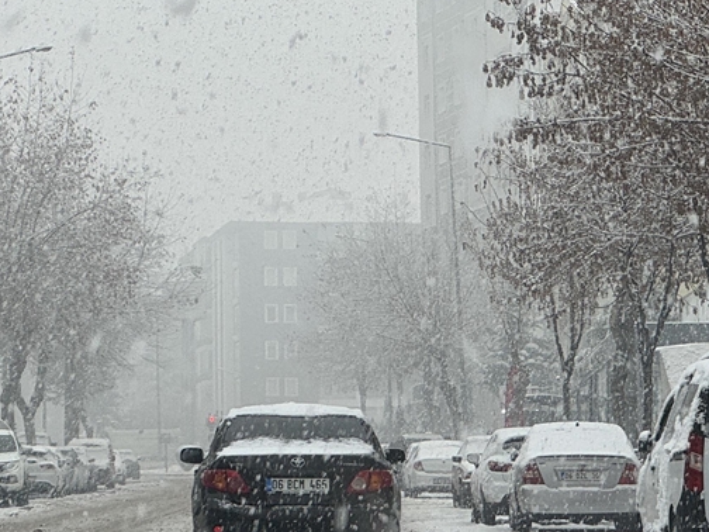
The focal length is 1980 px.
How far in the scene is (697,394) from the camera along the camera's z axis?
1620 centimetres

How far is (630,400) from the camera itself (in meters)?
69.7

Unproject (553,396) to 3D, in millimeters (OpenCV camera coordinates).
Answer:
(5937, 3890, 59405)

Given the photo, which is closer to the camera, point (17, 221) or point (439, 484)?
point (439, 484)

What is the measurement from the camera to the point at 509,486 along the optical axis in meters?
31.1

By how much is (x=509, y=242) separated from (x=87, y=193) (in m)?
29.3

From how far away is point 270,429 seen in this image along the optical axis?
1809 cm

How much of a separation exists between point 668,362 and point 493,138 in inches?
314

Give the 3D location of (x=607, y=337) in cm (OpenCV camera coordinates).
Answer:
(773, 218, 6110)

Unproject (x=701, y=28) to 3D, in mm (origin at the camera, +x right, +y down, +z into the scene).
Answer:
(3661, -2503, 21216)

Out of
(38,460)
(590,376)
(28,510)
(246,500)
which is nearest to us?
(246,500)

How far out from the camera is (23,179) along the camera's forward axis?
65853 mm

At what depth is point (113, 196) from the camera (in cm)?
6953

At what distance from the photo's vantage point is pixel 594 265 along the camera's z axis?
35.5m

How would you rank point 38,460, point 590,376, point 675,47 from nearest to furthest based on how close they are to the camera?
point 675,47, point 38,460, point 590,376

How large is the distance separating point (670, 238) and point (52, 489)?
943 inches

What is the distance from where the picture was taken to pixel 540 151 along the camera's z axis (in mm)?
45765

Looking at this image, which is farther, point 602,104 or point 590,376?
point 590,376

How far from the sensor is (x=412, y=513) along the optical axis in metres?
39.9

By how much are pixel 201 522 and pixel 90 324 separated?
181ft

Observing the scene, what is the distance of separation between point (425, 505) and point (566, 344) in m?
24.8

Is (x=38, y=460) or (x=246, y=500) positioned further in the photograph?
(x=38, y=460)

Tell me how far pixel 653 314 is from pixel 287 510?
4323 cm
